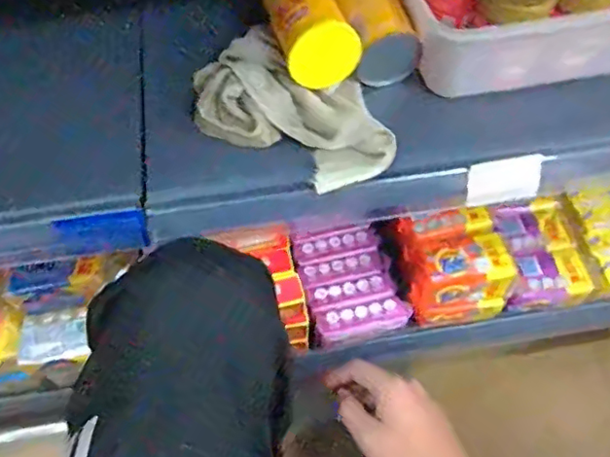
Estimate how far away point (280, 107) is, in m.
0.53
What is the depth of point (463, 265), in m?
0.71
